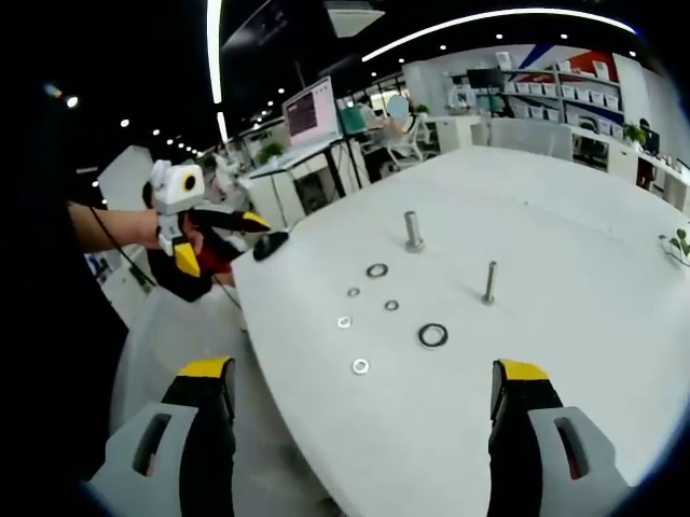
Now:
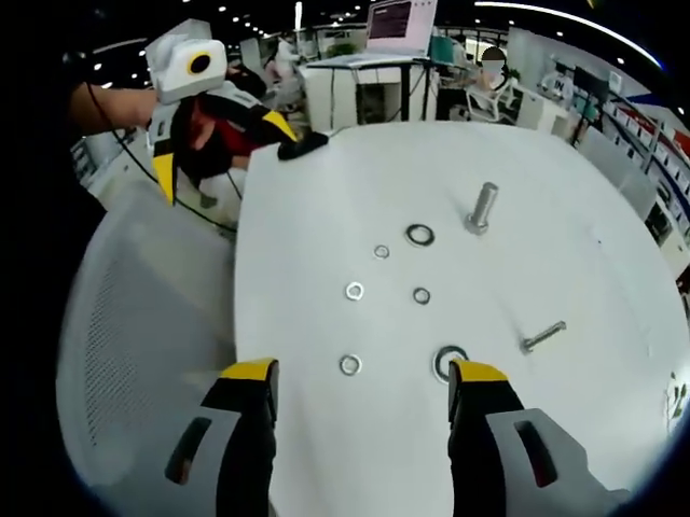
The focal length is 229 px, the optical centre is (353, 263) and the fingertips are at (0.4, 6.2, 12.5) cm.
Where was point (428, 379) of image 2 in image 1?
[420, 351]
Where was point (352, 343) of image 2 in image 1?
[354, 353]
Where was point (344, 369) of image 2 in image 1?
[356, 371]
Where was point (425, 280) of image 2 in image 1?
[391, 295]
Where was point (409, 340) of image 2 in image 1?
[394, 334]
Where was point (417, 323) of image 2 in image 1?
[396, 322]
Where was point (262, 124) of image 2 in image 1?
[244, 222]
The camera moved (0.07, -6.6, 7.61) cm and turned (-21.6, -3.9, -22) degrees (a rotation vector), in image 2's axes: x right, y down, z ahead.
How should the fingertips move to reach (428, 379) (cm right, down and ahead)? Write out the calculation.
In image 1: (420, 351)
Lens distortion: noticeable, but triangulation still works here
With the camera's turn undone = (420, 351) rotated by (21.6, 3.9, 22) degrees = (411, 283)
Parallax in y = 283 − 379 = -96 px
Pixels from centre = 283 − 263 = 20 px
Depth = (focal length × move down − pixels from centre × move ahead) / parallax = (229 × (-6.6) − 20 × 7.61) / (-96) = (-1511.4 − 152.2) / (-96) = -1663.6 / (-96) = 17.3 cm
Right of the camera ≈ 6.5 cm
Down from the camera ≈ 10.0 cm
Offset = (right, down, depth) − fingertips = (6.5, 10.0, 17.3) − (0.4, 6.2, 12.5) = (6.1, 3.8, 4.8) cm
Would the fingertips close on that exact spot? no
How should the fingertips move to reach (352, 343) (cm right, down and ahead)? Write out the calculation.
In image 1: (354, 353)
Lens distortion: small
With the camera's turn undone = (354, 353) rotated by (21.6, 3.9, 22) degrees = (353, 262)
Parallax in y = 262 − 343 = -81 px
Pixels from centre = 262 − 263 = -1 px
Depth = (focal length × move down − pixels from centre × move ahead) / parallax = (229 × (-6.6) − (-1) × 7.61) / (-81) = (-1511.4 − (-7.61)) / (-81) = -1503.79 / (-81) = 18.6 cm
Right of the camera ≈ -0.1 cm
Down from the camera ≈ 6.7 cm
Offset = (right, down, depth) − fingertips = (-0.1, 6.7, 18.6) − (0.4, 6.2, 12.5) = (-0.5, 0.5, 6.1) cm
Would the fingertips close on that exact spot? no
